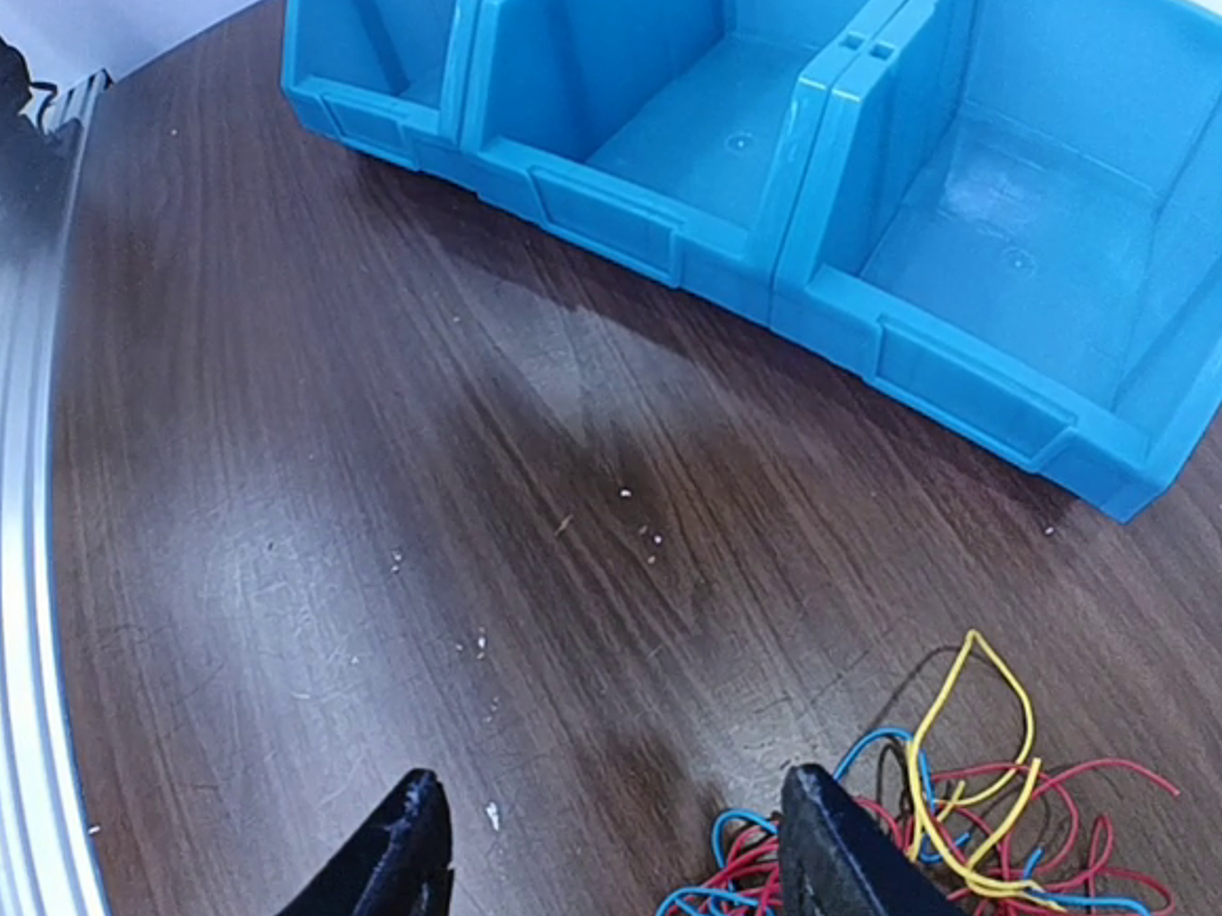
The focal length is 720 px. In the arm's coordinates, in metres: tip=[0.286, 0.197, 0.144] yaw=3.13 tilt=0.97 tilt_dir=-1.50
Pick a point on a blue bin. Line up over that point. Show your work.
Blue bin: at (1026, 243)
Going straight down, the gripper lands at: (663, 814)
Error right in the image ≈ 0.186 m
Error up in the image ≈ 0.223 m
Image right, in the arm's axes = (cos(yaw), sin(yaw)) = (cos(3.13), sin(3.13)) = (-1.000, 0.012)
Image up, in the arm's axes = (-sin(yaw), cos(yaw)) = (-0.012, -1.000)
Move = error right · image right + error up · image up = 0.186 · (-1.000, 0.012) + 0.223 · (-0.012, -1.000) = (-0.189, -0.221) m
New position = tip + move = (0.286, 0.197) + (-0.189, -0.221) = (0.097, -0.024) m
Distance to move = √((-0.189)² + (-0.221)²) = 0.291 m
Lined up to begin with (within 0.02 m)? 0.291 ≥ 0.02, so no
